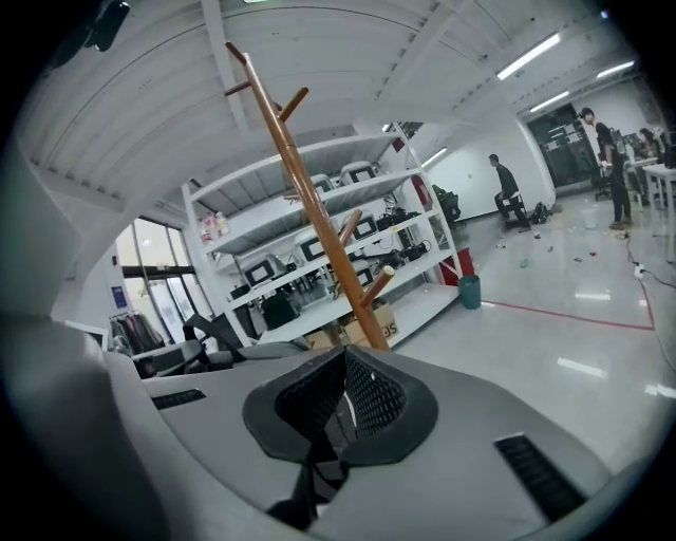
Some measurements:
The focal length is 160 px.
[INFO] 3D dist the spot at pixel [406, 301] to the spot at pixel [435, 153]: 15.3 feet
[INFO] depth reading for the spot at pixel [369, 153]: 4.7 feet
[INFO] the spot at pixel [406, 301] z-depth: 5.7 feet
